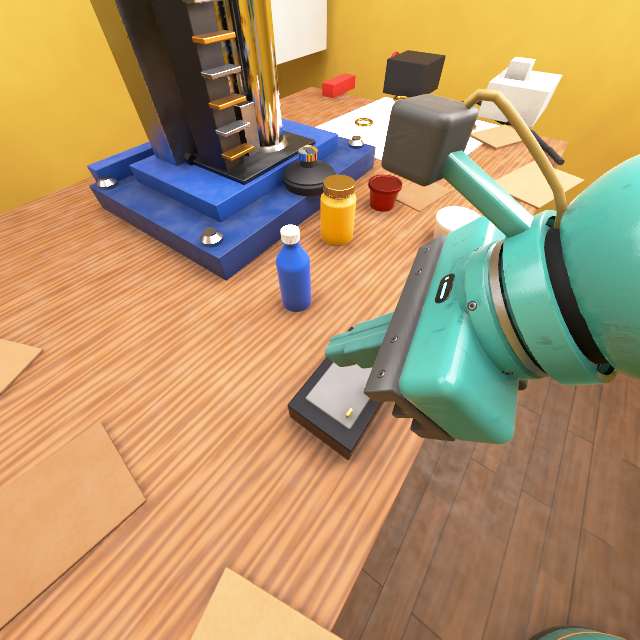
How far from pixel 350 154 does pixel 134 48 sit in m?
0.507

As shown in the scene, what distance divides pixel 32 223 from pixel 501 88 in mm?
1515

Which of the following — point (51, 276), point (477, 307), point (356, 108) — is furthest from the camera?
point (356, 108)

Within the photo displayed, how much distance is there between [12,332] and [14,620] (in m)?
0.427

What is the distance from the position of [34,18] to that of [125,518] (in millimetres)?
1946

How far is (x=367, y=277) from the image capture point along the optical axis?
0.600 meters

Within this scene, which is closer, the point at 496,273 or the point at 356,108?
the point at 496,273

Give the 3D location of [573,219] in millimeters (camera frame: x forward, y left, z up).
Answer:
(94, -81, 32)

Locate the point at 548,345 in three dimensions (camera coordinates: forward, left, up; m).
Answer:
(0.099, -0.077, -0.009)

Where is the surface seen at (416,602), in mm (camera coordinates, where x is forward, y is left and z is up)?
(840, -276, -807)

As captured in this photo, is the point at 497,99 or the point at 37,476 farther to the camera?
the point at 37,476

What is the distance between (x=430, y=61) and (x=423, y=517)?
172.8cm

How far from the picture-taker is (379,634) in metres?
0.802

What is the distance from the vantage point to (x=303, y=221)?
0.722m

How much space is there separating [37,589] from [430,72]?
1771mm

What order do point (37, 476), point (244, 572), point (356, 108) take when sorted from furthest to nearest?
point (356, 108), point (37, 476), point (244, 572)

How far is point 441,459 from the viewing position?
107.3 centimetres

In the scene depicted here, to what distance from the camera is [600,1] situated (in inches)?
48.07

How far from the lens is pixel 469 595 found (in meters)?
0.849

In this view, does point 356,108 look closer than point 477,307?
No

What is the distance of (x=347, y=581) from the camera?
0.315m

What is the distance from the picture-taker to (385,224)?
0.713 meters

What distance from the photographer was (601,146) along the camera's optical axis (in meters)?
1.488
